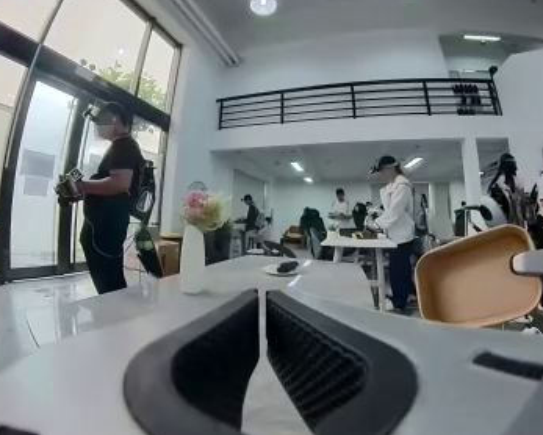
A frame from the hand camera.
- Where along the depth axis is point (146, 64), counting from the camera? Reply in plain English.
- From the viewpoint of this photo, point (146, 64) is 311.4 cm away.
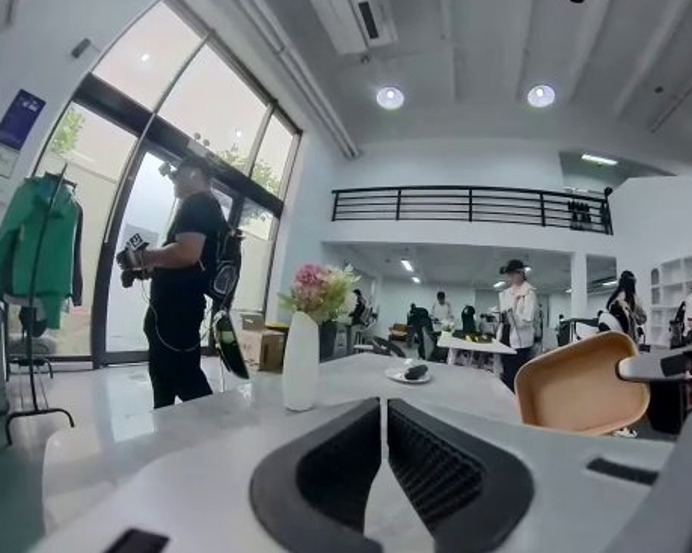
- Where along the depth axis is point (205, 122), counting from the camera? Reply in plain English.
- From the viewpoint of this photo, point (205, 122) is 248.7 cm away.
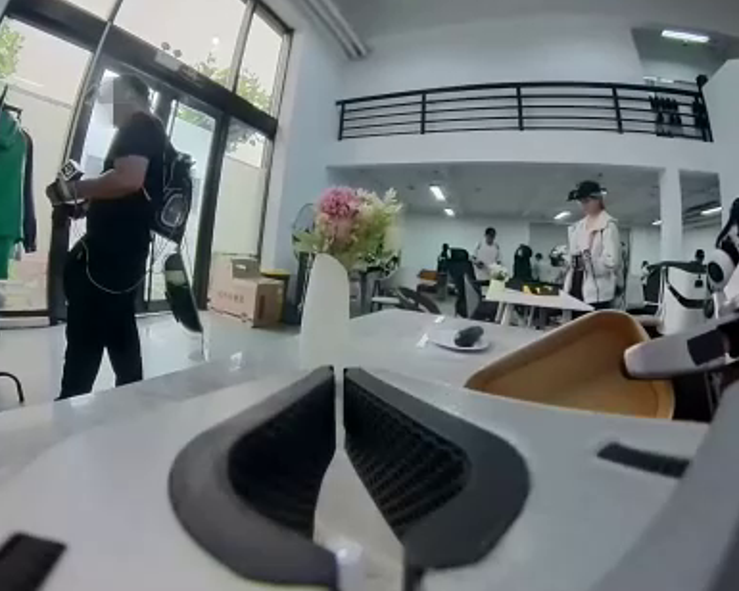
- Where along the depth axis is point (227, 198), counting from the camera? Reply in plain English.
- From the viewpoint of this photo, point (227, 198) is 300.3 cm away.
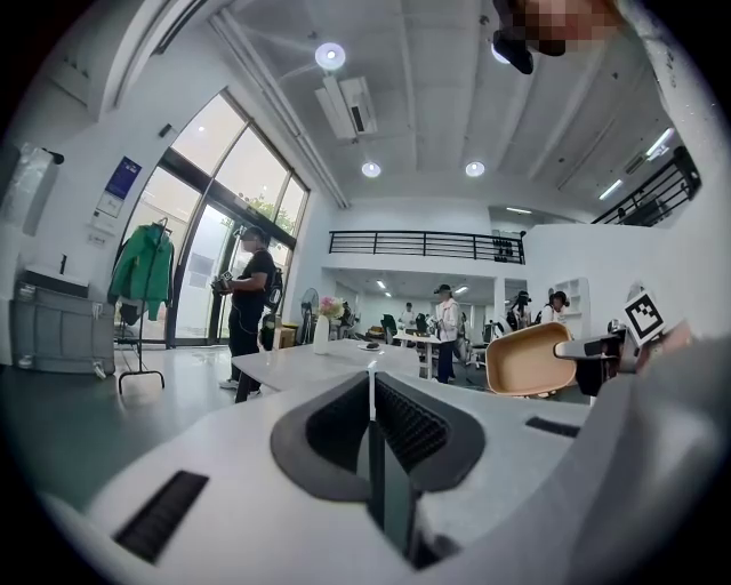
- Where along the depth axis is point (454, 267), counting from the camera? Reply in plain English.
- From the viewpoint of this photo, point (454, 267) is 420.1 cm away.
